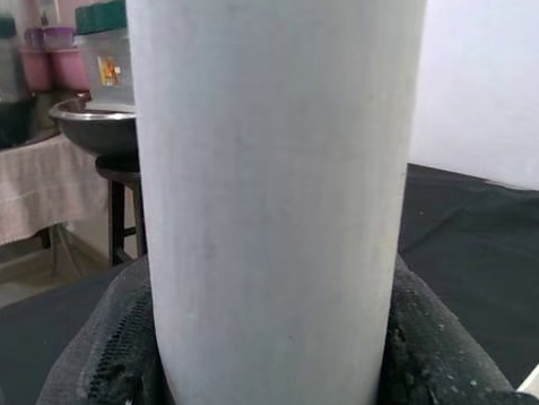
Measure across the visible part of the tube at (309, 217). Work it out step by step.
True span ≈ 3.2 cm
Opposite edges: (147, 217), (400, 217)
Span in the image = 400 - 147 = 253 px
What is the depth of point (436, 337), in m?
0.062
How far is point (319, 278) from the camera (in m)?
0.053
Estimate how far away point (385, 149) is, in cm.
5.4
